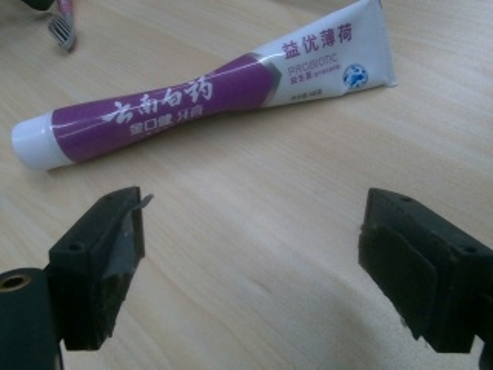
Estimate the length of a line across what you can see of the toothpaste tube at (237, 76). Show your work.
True size: about 19.4 cm
Endpoints: (13, 131), (387, 40)
Size in pixels = sqrt((387 - 13)^2 + (131 - 40)^2) = 385 px
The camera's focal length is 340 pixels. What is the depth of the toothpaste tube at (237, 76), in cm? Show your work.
Depth = focal length * true size / size in pixels = 340 * 19.4 / 385 = 17.1 cm
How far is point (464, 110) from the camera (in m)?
0.165
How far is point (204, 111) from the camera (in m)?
0.165
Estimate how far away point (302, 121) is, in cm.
17.8
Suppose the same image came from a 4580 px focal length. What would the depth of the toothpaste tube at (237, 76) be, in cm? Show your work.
Depth = focal length * true size / size in pixels = 4580 * 19.4 / 385 = 230.8 cm
